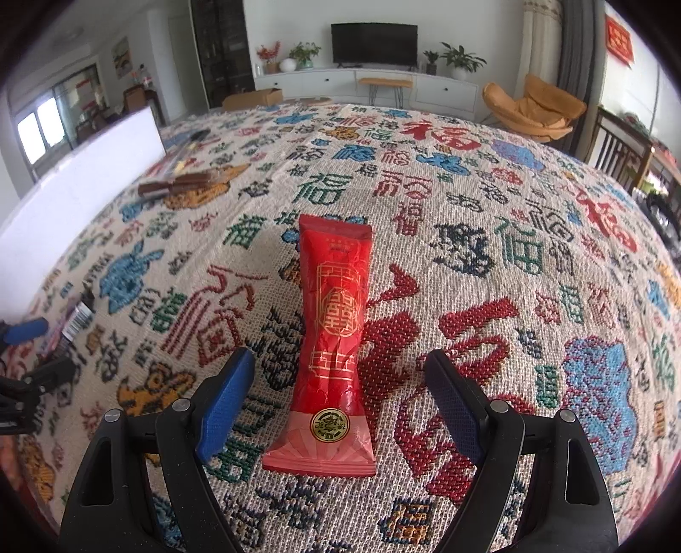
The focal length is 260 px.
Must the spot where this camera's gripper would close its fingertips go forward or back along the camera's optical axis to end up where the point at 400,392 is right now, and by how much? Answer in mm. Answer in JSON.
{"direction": "back", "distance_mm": 20}

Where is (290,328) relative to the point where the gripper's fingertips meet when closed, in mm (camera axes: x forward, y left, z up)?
(5, 25, 12)

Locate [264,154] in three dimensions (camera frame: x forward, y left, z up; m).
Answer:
(0.279, 0.085, 0.151)

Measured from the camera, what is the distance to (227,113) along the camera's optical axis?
0.480 m

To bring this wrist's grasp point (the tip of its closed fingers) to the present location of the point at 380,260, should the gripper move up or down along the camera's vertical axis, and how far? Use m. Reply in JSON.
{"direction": "up", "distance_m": 0.050}

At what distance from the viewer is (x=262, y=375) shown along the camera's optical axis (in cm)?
11.8

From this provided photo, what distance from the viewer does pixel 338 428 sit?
8.4cm

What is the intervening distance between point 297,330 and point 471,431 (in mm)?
96

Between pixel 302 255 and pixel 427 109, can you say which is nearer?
pixel 302 255

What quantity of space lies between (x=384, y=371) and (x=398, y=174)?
0.187m

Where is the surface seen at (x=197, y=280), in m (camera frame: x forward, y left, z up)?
(0.158, 0.093, 0.001)

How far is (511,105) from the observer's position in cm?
123.7

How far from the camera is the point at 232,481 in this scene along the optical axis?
8.4 centimetres

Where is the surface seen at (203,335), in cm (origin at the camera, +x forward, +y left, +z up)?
(13.2, 7.5, -3.0)

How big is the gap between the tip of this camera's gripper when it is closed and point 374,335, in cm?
2.0

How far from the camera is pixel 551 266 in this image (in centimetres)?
14.7

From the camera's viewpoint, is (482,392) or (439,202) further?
(439,202)

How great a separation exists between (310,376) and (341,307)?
1.21 inches

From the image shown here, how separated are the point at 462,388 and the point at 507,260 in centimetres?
12.1

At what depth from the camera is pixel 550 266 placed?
14.7 cm

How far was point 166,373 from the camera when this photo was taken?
0.382 ft

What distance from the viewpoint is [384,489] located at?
0.081 meters

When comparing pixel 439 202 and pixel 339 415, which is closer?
pixel 339 415

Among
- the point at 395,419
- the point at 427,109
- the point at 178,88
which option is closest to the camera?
the point at 395,419

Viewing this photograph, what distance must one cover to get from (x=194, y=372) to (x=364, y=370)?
88 millimetres

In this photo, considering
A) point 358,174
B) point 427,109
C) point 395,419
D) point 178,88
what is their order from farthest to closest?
point 178,88 → point 427,109 → point 358,174 → point 395,419

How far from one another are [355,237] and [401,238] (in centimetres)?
4.8
